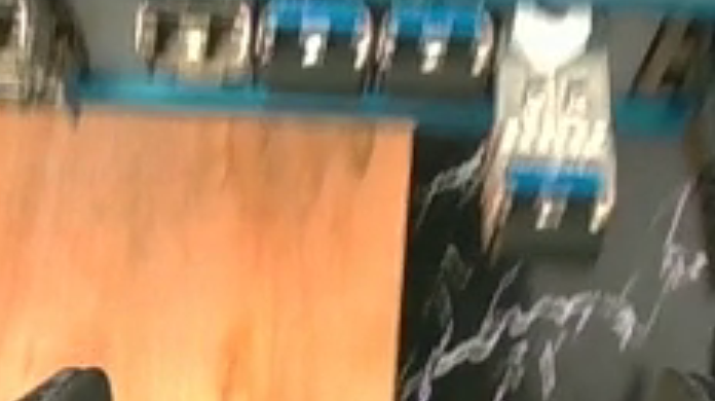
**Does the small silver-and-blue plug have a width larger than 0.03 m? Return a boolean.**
false

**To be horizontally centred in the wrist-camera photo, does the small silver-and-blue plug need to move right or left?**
left

